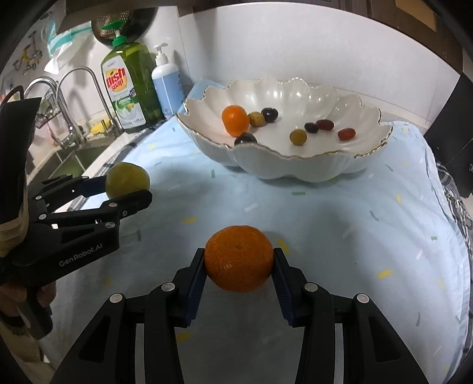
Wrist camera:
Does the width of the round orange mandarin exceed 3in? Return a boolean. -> false
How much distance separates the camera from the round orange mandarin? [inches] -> 4in
